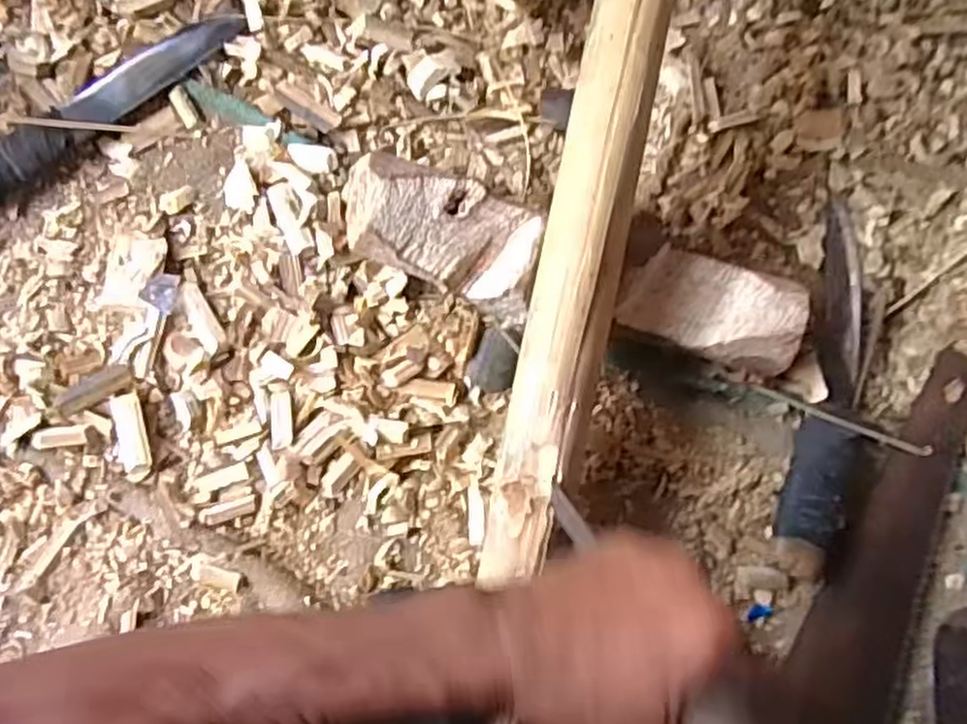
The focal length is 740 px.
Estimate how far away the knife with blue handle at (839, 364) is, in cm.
56.8
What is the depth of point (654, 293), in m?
0.513
